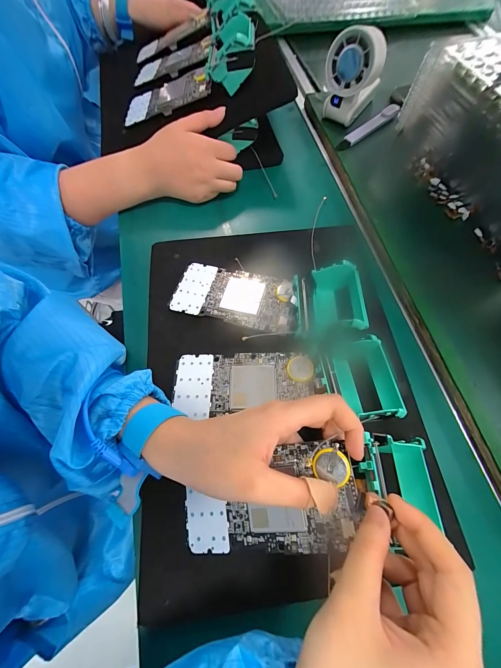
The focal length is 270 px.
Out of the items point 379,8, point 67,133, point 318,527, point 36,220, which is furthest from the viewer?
point 379,8

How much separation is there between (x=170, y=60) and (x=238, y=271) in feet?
1.31

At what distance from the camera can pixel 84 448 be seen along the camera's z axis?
0.18m

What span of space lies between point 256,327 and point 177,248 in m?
0.15

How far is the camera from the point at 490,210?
0.32 meters

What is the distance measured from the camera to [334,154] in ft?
1.26

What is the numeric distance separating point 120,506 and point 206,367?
0.404ft

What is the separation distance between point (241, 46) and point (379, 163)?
232mm

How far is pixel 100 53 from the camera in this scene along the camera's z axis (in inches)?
20.03

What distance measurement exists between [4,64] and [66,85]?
0.12m

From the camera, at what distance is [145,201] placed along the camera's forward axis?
35.5 cm

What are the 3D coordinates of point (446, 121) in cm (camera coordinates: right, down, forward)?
(25.8, -28.1, 35.5)

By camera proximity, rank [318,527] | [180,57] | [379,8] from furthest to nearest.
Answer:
[379,8]
[180,57]
[318,527]

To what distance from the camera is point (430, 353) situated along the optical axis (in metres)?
0.27

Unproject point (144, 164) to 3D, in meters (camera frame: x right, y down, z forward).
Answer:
(-0.129, -0.206, 0.327)

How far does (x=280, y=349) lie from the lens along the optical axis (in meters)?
0.26

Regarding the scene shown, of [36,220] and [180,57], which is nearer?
[36,220]

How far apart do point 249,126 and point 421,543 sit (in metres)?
0.45

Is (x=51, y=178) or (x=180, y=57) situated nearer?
(x=51, y=178)

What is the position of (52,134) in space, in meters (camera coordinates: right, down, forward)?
(-0.259, -0.262, 0.353)

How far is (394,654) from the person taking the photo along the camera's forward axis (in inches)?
4.46

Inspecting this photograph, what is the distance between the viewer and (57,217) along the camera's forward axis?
314mm

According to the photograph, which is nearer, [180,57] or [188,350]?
[188,350]
